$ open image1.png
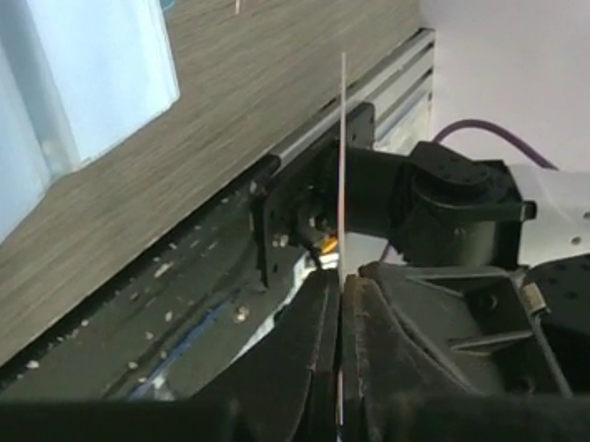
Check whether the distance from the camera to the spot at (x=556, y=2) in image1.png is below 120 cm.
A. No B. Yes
B.
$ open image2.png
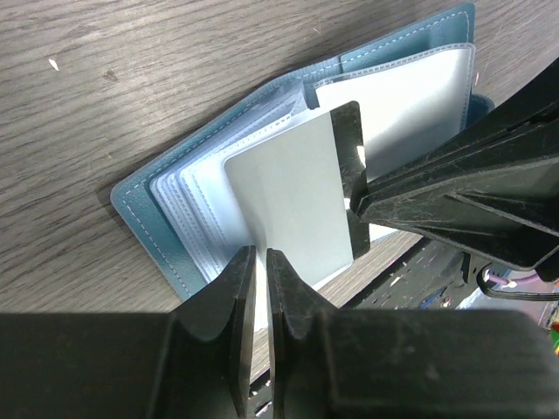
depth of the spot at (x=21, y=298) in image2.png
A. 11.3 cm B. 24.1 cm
A.
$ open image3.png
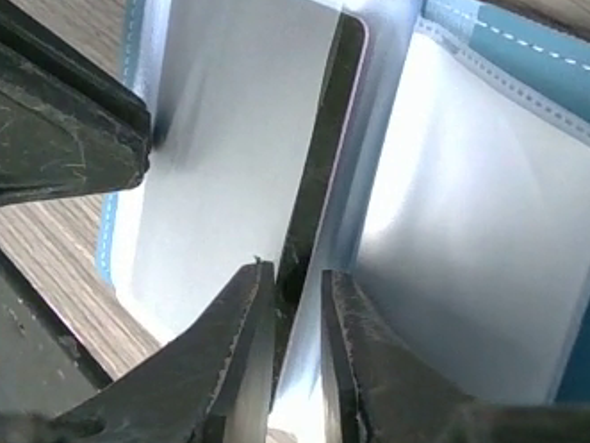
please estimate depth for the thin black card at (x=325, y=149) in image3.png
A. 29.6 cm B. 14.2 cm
B.
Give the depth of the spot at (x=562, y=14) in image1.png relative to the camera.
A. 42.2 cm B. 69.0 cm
B.
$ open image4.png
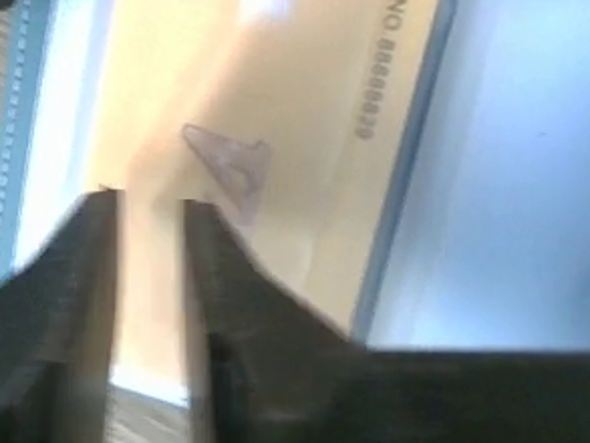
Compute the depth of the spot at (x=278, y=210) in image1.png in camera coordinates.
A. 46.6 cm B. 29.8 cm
A.
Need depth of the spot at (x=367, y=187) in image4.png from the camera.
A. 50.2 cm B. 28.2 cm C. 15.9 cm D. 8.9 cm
C.
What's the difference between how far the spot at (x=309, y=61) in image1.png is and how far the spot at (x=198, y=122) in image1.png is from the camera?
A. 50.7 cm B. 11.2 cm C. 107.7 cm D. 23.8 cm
B.
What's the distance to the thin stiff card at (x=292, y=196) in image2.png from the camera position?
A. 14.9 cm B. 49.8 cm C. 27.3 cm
A.
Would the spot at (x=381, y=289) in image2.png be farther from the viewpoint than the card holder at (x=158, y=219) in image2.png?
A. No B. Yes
B.
